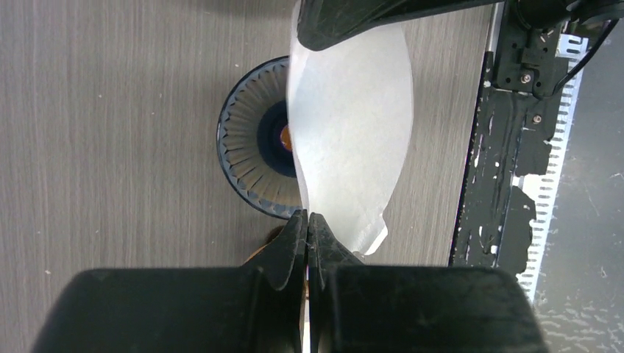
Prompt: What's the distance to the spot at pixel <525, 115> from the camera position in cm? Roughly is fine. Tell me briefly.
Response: About 40 centimetres.

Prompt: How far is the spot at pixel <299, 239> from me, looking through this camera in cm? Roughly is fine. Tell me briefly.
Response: 10 centimetres or so.

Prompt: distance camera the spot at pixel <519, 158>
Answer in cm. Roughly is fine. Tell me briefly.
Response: Roughly 40 centimetres.

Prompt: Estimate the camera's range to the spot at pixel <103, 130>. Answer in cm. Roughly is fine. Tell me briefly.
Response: Its depth is about 35 centimetres.

